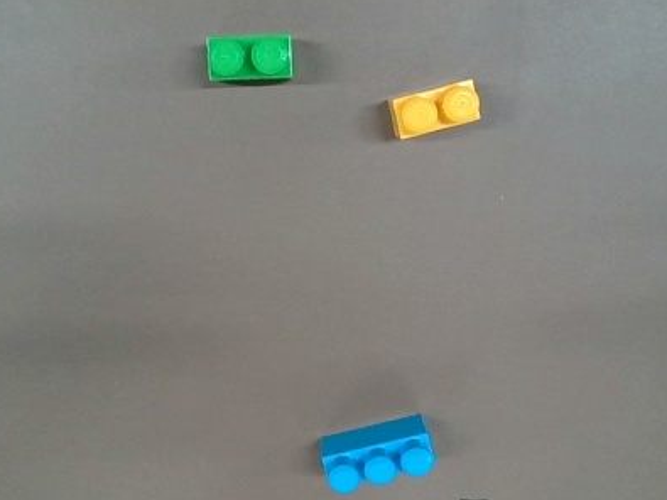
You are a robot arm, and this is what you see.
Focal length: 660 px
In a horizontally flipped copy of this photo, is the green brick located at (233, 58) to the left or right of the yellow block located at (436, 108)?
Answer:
Right
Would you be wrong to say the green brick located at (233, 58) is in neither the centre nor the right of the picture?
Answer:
No
